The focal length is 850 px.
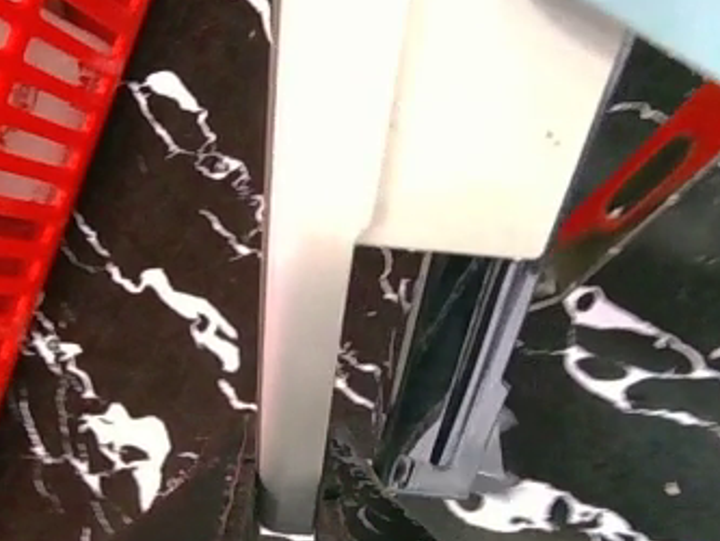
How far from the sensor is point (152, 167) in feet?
1.02

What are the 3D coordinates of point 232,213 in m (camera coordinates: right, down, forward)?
(-0.045, -0.020, 0.297)

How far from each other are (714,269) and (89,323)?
0.708ft

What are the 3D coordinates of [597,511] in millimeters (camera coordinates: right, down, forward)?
(68, 69, 242)

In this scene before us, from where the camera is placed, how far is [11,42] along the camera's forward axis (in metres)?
0.25

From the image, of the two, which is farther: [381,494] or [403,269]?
[403,269]

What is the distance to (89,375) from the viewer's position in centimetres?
31.4

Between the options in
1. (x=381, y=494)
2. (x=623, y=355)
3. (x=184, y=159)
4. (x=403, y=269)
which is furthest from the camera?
(x=184, y=159)

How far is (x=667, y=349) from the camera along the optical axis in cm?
24.0

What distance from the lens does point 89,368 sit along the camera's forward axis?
0.31 metres

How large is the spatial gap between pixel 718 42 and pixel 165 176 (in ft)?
0.86

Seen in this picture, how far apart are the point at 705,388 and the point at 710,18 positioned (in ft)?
0.63

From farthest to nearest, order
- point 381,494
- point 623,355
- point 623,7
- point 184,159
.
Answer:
point 184,159 → point 623,355 → point 381,494 → point 623,7

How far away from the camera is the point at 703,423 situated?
0.23m

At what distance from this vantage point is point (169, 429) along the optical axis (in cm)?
29.8

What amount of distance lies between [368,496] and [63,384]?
0.24m

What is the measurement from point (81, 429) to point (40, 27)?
0.15 metres

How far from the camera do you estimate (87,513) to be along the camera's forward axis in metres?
0.31

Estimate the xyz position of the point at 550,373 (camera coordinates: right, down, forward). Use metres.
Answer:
(0.056, 0.031, 0.251)

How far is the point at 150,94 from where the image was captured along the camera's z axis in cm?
31.5

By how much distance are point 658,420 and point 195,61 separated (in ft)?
0.65

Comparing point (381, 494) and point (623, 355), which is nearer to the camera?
point (381, 494)

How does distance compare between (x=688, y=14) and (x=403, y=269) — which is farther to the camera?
(x=403, y=269)
